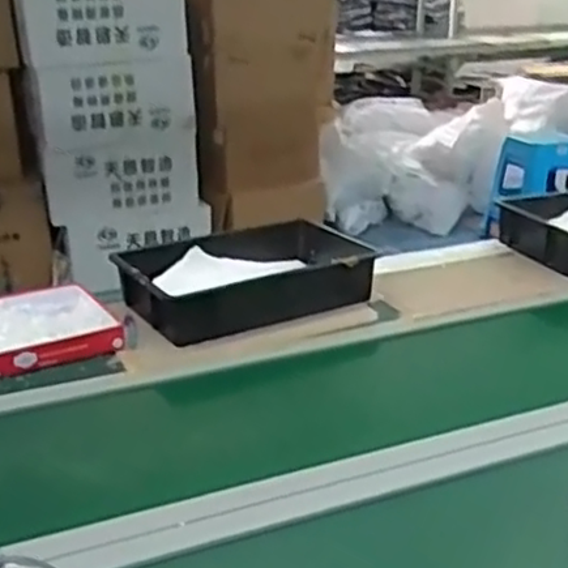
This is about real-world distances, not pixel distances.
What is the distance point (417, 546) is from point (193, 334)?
0.56 m

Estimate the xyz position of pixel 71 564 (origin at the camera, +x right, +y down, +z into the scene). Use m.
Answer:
(-0.210, 0.279, 0.802)

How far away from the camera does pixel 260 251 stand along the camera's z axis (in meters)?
1.65

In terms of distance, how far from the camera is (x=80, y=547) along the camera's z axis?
825 mm

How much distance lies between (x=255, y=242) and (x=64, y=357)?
0.51 metres

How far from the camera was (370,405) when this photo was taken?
1497 millimetres

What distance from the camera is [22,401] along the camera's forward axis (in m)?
1.17

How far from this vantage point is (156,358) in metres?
1.32

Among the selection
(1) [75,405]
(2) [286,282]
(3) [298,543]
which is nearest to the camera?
(3) [298,543]

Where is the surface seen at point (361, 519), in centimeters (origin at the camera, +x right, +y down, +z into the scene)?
(8.8, 26.9, 92.1)

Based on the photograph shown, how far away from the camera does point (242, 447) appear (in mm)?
1404

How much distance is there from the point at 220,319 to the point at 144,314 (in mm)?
163

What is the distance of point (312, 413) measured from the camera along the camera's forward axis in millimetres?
1462

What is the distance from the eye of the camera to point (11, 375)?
48.38 inches

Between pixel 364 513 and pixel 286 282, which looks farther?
pixel 286 282

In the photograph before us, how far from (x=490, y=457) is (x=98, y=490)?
1.931 ft

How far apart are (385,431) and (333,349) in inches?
8.11

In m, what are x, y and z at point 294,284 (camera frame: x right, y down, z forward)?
(0.018, 0.003, 1.405)

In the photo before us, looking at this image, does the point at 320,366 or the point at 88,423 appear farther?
the point at 320,366

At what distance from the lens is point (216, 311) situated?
1345 millimetres

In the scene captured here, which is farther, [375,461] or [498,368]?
[498,368]

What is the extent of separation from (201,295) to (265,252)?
0.34 meters

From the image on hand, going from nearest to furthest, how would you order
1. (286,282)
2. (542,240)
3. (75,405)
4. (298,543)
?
1. (298,543)
2. (75,405)
3. (286,282)
4. (542,240)
